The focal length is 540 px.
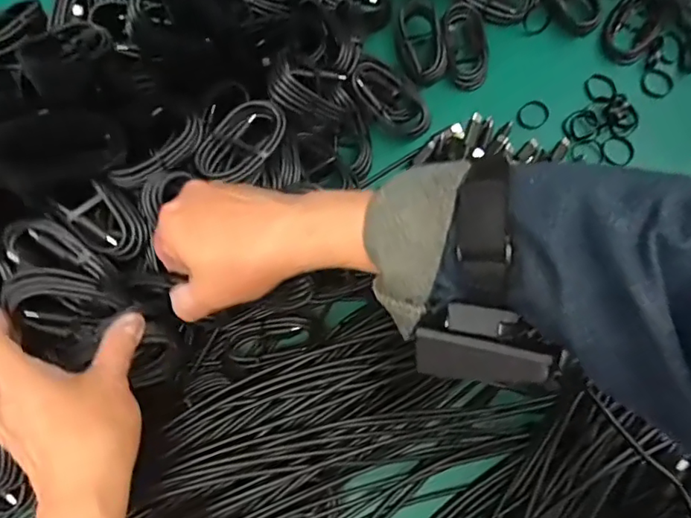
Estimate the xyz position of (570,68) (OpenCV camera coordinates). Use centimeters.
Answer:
(20.4, -17.3, 49.7)

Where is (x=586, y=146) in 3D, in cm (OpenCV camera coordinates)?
(20.8, -9.7, 47.1)

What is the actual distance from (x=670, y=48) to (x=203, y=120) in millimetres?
418

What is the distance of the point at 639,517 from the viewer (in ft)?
1.185

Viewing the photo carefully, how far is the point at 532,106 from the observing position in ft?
1.583

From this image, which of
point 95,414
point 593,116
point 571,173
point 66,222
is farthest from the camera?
point 593,116

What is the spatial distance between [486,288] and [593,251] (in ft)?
0.165

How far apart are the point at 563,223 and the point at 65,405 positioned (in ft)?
0.862

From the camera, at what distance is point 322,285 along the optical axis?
38.3 centimetres

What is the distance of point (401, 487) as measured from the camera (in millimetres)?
390

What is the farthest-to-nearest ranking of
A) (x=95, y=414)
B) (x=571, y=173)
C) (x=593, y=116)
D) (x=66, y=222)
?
(x=593, y=116) > (x=66, y=222) > (x=95, y=414) > (x=571, y=173)

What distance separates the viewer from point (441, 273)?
0.264m

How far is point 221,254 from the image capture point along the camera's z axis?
296 millimetres

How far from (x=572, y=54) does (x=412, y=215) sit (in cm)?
34.1

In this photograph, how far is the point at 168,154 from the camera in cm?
36.6

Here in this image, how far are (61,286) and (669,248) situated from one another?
0.325 metres

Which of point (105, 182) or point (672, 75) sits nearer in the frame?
point (105, 182)

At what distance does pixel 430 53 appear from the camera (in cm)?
49.5

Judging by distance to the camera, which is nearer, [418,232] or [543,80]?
[418,232]

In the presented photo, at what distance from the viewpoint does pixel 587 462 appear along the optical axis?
0.357 meters

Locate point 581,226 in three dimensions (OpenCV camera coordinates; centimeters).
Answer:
(10.1, -1.4, 23.2)

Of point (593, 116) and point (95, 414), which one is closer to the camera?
point (95, 414)

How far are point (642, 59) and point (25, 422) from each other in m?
0.548
